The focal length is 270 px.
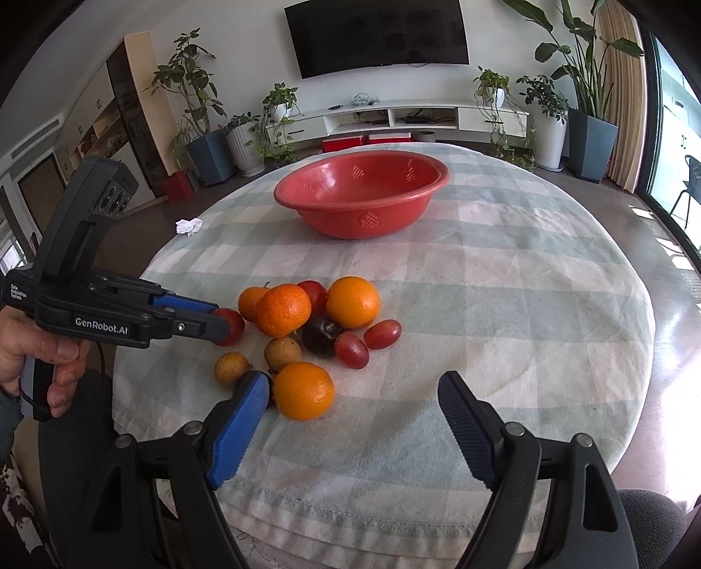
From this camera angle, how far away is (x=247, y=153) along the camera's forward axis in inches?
78.13

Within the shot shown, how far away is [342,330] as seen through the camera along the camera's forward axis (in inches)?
7.45

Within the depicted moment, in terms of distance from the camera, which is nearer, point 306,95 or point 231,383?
point 231,383

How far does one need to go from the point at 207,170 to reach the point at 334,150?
1.292 m

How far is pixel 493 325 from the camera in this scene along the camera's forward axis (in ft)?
0.597

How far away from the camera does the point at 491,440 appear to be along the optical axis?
2.52 inches

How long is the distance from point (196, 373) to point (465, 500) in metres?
0.217

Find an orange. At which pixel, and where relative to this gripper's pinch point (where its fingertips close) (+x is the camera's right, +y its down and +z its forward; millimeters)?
(302, 390), offset (-28, 12, 14)

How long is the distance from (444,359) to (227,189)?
2.498m

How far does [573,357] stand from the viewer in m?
0.146

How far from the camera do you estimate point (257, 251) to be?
30.4cm

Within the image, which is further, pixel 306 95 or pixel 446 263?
pixel 306 95

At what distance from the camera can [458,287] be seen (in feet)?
0.701

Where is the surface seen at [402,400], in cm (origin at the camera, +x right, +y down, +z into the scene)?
(3.2, 6.0, 15.7)

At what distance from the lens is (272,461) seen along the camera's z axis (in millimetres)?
138

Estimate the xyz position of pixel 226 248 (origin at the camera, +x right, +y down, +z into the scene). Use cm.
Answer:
(-16.6, -7.3, 32.4)

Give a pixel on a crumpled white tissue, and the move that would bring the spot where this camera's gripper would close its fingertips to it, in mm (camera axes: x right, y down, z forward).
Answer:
(189, 226), offset (-271, -165, 246)

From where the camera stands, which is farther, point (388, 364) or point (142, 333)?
point (388, 364)

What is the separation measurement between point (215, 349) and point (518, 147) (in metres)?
2.217
